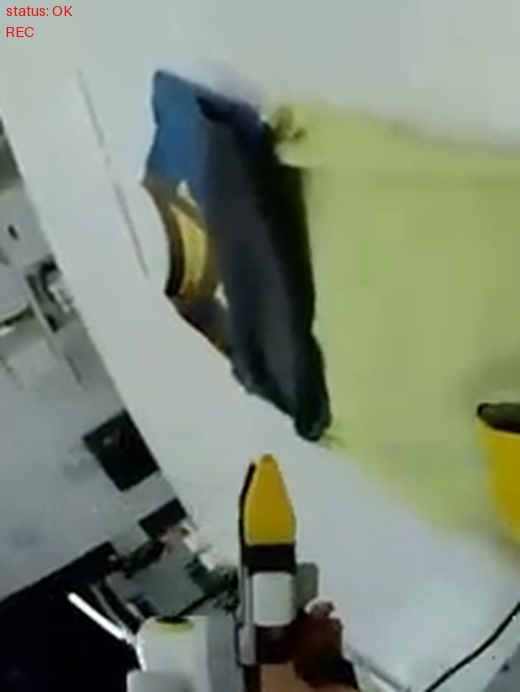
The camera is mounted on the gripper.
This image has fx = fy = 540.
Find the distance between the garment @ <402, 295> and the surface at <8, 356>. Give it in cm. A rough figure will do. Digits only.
273
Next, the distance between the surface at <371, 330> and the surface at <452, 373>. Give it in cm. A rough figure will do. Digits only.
7
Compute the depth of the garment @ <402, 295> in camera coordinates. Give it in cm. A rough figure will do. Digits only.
30
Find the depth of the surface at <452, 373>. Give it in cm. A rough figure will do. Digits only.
31
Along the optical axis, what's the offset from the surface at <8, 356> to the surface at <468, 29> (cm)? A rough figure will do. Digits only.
-247
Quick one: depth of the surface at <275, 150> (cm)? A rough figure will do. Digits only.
30
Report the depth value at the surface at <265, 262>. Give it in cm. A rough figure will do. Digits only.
37
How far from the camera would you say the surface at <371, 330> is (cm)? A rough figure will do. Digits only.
35
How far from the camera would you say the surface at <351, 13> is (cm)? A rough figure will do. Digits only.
21
